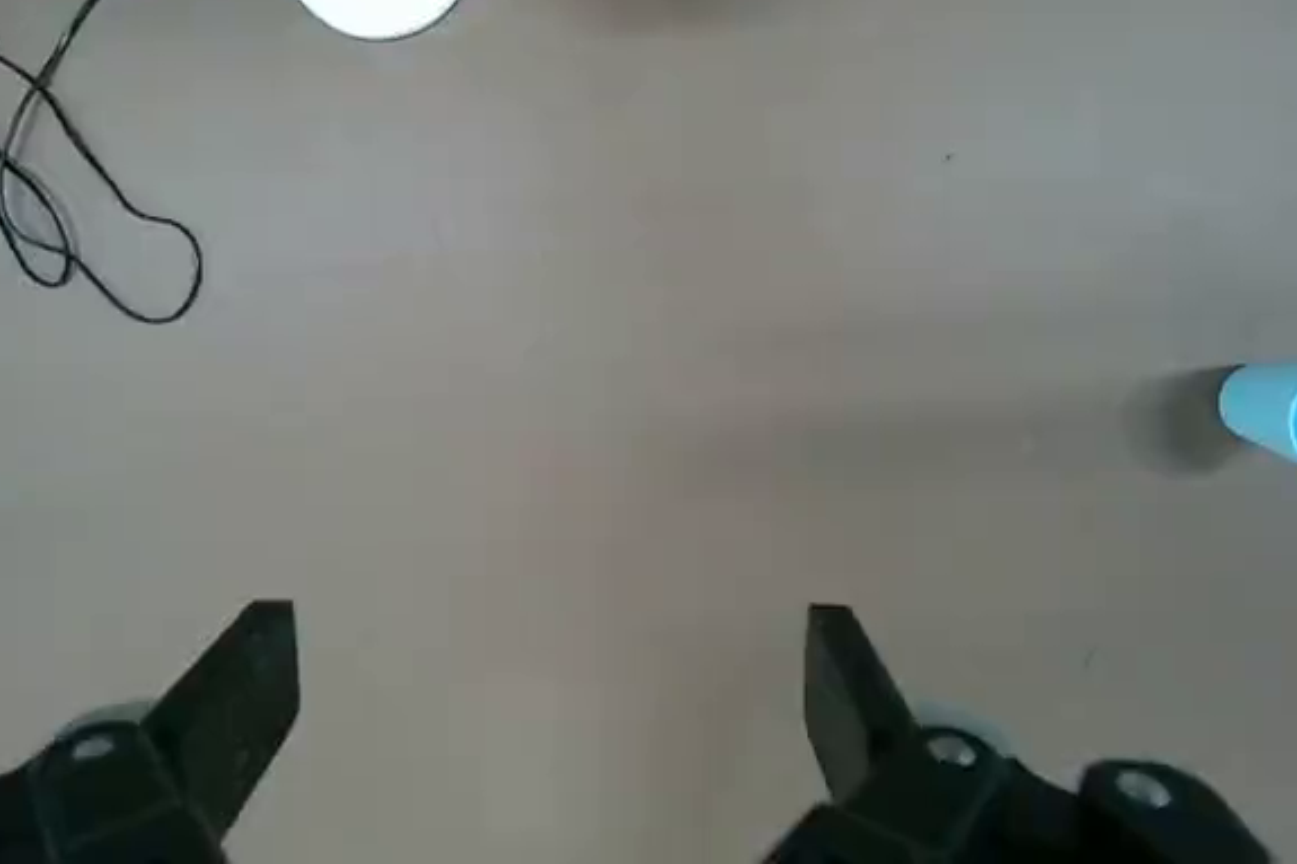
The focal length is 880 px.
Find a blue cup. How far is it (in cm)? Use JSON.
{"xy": [1280, 413], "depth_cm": 57.6}
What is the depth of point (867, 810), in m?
0.082
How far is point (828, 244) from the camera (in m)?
0.638
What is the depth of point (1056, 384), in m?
0.648
